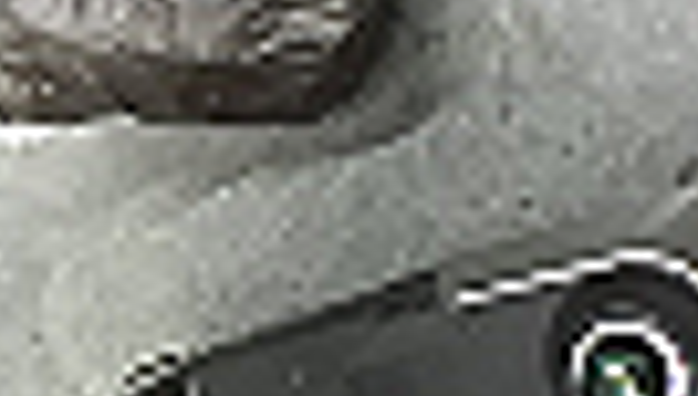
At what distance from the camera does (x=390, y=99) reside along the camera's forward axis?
0.812 metres

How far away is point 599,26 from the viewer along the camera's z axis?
68.5 centimetres

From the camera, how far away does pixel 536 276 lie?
44.9cm

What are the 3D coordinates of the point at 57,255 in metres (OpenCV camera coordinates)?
(-0.314, 0.064, 1.123)

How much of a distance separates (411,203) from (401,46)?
0.437 feet

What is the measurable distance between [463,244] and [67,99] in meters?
0.327

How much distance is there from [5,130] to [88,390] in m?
0.358

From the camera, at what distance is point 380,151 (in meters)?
0.828

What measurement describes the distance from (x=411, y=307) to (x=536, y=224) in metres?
0.213

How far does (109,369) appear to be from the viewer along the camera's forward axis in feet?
3.610

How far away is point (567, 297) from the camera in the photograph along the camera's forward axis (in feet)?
1.429

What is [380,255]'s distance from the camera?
2.769 ft

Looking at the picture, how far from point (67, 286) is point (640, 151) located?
0.696m

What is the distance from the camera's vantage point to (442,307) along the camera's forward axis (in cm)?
49.2

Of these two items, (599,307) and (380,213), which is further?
(380,213)

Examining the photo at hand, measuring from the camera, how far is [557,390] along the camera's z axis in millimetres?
440

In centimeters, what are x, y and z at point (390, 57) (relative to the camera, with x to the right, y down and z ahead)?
(3.7, -11.9, 80.6)

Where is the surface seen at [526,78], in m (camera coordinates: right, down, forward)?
(0.139, -0.095, 0.729)

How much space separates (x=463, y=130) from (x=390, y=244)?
12.9 centimetres
